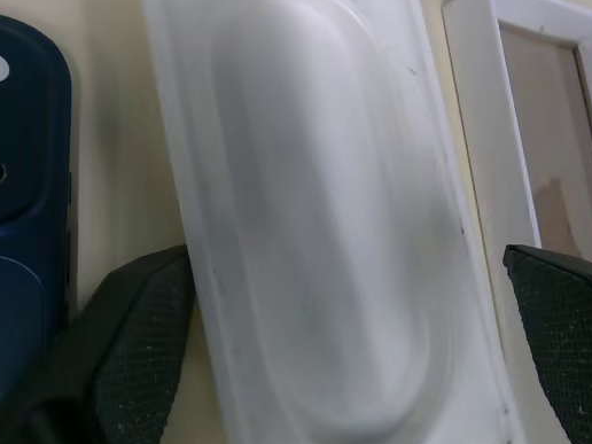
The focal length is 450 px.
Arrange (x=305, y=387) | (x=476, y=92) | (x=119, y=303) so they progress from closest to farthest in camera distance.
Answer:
1. (x=119, y=303)
2. (x=305, y=387)
3. (x=476, y=92)

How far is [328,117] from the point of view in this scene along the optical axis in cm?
12.2

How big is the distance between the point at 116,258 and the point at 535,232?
4.74 inches

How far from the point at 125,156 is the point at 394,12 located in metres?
0.09

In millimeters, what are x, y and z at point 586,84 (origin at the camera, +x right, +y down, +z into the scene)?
(145, -69, 217)

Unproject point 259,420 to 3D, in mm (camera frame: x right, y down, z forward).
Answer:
(-7, 39, 89)

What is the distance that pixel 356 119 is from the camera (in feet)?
0.42

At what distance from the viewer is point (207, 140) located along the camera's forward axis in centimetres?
10.0

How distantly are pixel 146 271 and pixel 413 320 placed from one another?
0.07 m

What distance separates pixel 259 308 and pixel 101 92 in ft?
0.20

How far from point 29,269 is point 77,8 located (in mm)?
62

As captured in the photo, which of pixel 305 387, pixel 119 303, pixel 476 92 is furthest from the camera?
pixel 476 92

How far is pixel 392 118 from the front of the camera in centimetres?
13.1

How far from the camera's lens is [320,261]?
11.1 centimetres

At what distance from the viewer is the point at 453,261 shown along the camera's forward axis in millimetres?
128

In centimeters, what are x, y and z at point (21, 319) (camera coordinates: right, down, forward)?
(-4.8, 1.7, 8.0)

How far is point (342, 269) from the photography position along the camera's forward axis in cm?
11.3

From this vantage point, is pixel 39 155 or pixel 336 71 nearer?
pixel 39 155

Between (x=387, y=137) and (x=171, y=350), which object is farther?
(x=387, y=137)

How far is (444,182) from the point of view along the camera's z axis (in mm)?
132

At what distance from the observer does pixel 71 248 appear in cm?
9.3

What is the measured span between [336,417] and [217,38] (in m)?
0.09

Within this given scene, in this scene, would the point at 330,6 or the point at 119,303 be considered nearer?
the point at 119,303
